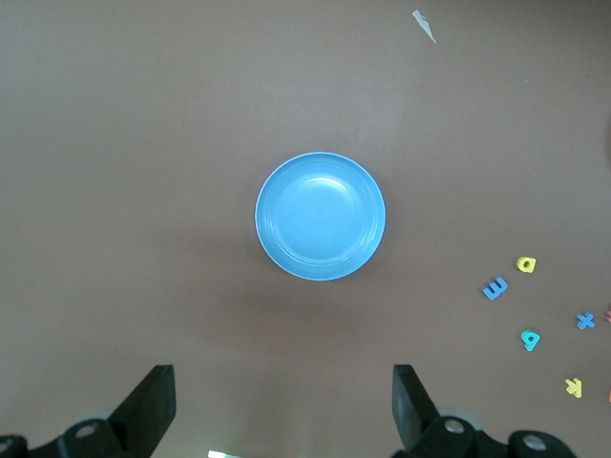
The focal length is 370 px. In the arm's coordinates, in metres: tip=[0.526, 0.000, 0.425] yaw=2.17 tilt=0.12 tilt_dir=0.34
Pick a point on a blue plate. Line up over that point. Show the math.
Blue plate: pixel (321, 215)
Spot straight below the gripper: (310, 217)
Error right in the picture ≈ 0.018 m
Error up in the picture ≈ 0.003 m
Picture right, in the arm's axes = (cos(yaw), sin(yaw)) = (cos(2.17), sin(2.17)) = (-0.564, 0.826)
Picture up, in the arm's axes = (-sin(yaw), cos(yaw)) = (-0.826, -0.564)
Move = error right · picture right + error up · picture up = 0.018 · (-0.564, 0.826) + 0.003 · (-0.826, -0.564) = (-0.013, 0.013) m
Target = tip + move = (0.526, 0.000) + (-0.013, 0.013) = (0.513, 0.013) m
Length of the move = √((-0.013)² + 0.013²) = 0.018 m
Lined up already (within 0.02 m)? 0.018 < 0.02, so yes
